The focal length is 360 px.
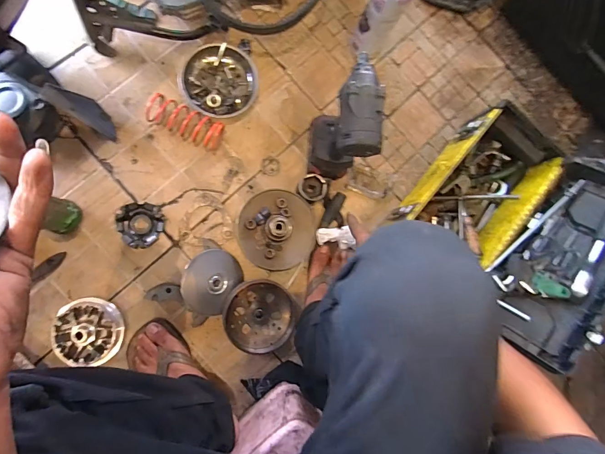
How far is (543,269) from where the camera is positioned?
0.64 m

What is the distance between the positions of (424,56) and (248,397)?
0.81 metres

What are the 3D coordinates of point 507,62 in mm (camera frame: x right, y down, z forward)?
(464, -374, 843)

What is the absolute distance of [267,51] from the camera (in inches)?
29.36

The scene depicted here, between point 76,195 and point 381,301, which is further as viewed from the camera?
point 76,195

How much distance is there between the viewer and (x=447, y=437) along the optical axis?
0.873 ft

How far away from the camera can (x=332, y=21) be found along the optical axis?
30.62 inches

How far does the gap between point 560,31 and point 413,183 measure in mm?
427

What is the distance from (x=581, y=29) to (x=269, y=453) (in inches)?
38.09

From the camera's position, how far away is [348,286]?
0.28 meters

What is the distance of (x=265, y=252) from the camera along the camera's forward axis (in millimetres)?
679

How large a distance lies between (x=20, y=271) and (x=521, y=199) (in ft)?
2.54

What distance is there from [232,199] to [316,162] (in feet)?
0.59

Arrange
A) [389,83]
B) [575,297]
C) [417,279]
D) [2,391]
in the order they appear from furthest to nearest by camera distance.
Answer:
1. [389,83]
2. [575,297]
3. [417,279]
4. [2,391]

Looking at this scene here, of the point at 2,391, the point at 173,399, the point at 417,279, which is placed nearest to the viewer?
the point at 2,391

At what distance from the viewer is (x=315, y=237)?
0.70 m

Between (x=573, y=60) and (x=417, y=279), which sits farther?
(x=573, y=60)

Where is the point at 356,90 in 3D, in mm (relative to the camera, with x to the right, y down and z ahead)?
(74, -191, 505)

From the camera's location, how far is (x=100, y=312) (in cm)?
62.0

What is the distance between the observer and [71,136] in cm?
65.4

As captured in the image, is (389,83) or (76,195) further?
(389,83)

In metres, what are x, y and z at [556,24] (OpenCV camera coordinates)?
(0.513, -0.411, 0.757)

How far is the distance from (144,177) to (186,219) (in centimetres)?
11.4
